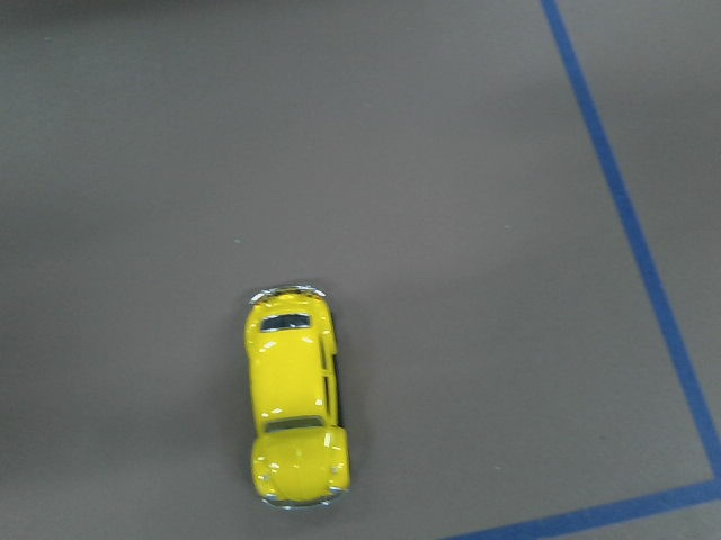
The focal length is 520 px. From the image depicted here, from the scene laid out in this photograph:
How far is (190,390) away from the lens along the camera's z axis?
290mm

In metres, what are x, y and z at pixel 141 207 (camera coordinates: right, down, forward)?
(-0.133, -0.038, 0.319)

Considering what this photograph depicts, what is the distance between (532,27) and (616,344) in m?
0.215

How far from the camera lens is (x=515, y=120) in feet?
1.089

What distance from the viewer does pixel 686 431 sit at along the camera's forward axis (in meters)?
0.281

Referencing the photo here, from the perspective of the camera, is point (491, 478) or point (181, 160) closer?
point (491, 478)

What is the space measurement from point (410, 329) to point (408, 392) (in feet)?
0.115

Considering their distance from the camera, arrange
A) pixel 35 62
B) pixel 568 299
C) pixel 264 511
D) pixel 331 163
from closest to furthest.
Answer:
pixel 264 511, pixel 568 299, pixel 331 163, pixel 35 62

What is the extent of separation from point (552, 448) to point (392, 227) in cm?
15.1

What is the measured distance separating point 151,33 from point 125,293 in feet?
0.595

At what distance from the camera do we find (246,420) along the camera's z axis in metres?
0.286

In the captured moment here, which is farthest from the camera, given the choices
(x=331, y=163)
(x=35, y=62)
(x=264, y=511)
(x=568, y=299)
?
(x=35, y=62)

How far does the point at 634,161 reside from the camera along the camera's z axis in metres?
0.324

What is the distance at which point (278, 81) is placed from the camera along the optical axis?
0.342 meters

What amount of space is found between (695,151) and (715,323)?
0.109m

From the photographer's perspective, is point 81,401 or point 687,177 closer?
point 81,401

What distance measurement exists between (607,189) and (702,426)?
5.65 inches

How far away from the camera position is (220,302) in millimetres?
303

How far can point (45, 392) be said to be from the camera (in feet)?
0.955

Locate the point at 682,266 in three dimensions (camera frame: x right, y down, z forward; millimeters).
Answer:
(190, -2, 305)

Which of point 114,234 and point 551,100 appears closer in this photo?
point 114,234

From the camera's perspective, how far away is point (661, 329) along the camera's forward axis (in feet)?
0.970

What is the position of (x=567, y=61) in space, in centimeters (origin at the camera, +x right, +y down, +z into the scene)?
(13.7, -13.7, 34.3)
